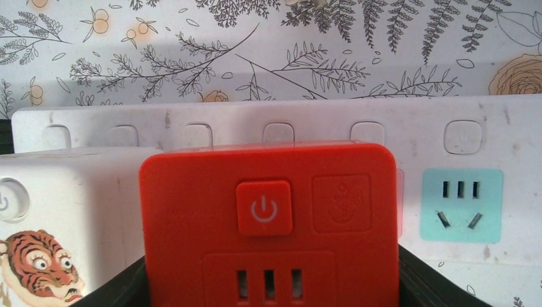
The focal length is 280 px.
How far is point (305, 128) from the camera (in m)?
0.132
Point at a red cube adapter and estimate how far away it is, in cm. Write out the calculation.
Location: (270, 220)
Edges: (143, 229), (396, 223)
Span in the image = √((396 − 143)² + (229 − 223)²) = 253 px
Physical span ≈ 6.0 cm
Distance from the camera = focal length × physical span ÷ span in the image = 280 × 6.0 ÷ 253 = 6.6 cm
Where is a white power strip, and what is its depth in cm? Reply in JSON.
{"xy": [482, 128], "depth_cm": 12.0}
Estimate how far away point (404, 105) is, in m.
0.124
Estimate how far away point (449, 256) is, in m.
0.126
